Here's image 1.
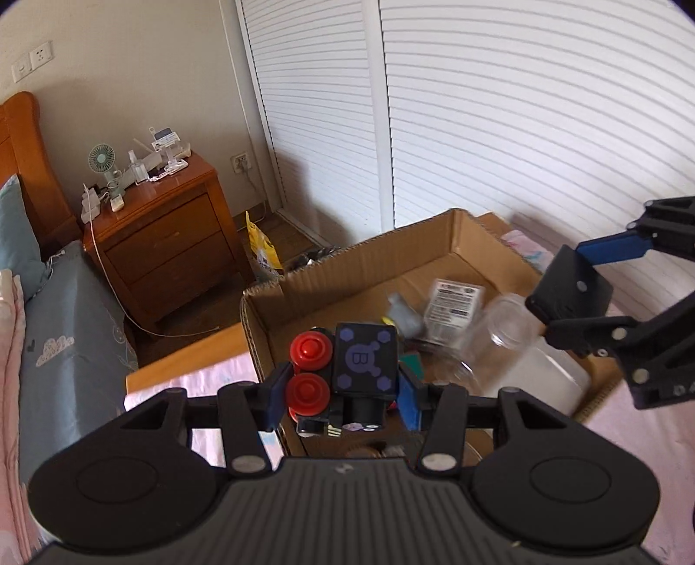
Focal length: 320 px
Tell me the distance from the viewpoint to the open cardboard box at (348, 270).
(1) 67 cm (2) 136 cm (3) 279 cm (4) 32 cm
(4)
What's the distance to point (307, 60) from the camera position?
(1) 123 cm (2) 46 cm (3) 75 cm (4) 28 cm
(3)
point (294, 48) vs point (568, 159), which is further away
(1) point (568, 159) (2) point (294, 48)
(2)
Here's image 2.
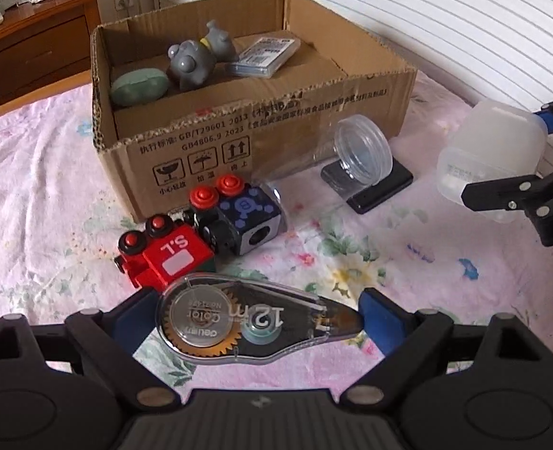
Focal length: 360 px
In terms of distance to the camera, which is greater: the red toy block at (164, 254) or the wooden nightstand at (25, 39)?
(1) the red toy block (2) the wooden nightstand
(2)
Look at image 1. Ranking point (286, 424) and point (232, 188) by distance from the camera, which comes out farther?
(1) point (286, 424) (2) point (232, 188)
(2)
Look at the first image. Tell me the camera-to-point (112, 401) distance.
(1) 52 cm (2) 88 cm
(1)
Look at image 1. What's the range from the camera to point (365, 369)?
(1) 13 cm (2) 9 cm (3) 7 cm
(1)
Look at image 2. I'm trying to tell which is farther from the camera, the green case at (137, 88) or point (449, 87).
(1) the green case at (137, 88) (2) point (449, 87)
(2)
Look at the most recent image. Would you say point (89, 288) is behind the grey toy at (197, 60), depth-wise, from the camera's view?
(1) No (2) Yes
(1)
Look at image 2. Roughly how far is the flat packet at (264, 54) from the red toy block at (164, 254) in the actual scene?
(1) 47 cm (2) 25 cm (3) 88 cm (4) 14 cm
(2)
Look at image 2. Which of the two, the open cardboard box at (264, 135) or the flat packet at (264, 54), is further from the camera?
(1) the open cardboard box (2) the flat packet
(2)
